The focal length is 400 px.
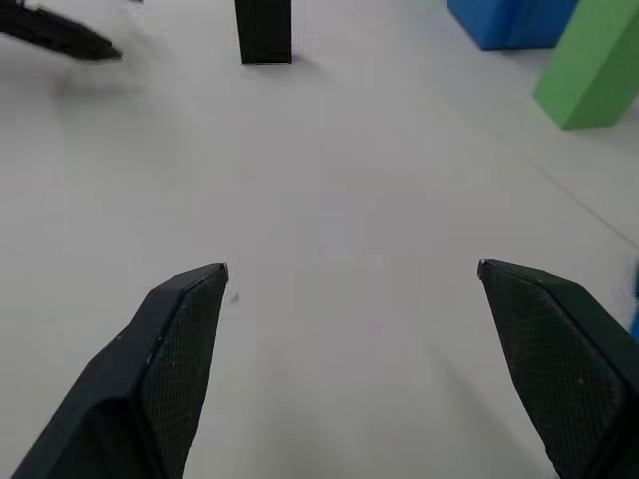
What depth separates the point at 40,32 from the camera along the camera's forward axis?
0.931 ft

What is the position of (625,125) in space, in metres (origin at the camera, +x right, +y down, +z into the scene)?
(0.257, -0.094, 0.322)

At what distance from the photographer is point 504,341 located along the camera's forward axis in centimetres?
9.1

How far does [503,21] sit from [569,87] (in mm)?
115

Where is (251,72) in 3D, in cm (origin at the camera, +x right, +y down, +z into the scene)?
(-5.5, -14.5, 34.0)

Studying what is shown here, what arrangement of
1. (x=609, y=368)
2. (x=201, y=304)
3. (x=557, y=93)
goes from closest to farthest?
(x=609, y=368)
(x=201, y=304)
(x=557, y=93)

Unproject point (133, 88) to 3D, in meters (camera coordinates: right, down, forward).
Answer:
(-0.145, -0.121, 0.314)

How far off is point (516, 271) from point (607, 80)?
0.287 meters

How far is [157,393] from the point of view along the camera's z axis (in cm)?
6.2

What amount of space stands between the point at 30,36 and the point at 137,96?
0.262 feet

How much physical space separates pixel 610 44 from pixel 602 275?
0.523 feet

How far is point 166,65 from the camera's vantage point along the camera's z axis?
0.338 m

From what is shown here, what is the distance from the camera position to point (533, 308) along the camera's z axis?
0.255 ft

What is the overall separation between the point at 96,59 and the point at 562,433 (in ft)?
1.255

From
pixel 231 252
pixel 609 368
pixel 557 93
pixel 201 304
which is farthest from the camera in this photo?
pixel 557 93

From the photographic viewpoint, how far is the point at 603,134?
313mm

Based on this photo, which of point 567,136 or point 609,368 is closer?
point 609,368

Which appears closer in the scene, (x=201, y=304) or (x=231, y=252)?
(x=201, y=304)

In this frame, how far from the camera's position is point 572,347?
6.6 centimetres

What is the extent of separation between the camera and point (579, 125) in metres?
0.313

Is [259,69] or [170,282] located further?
[259,69]

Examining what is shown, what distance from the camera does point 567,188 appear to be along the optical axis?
0.272 m

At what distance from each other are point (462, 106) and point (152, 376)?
33.4 cm
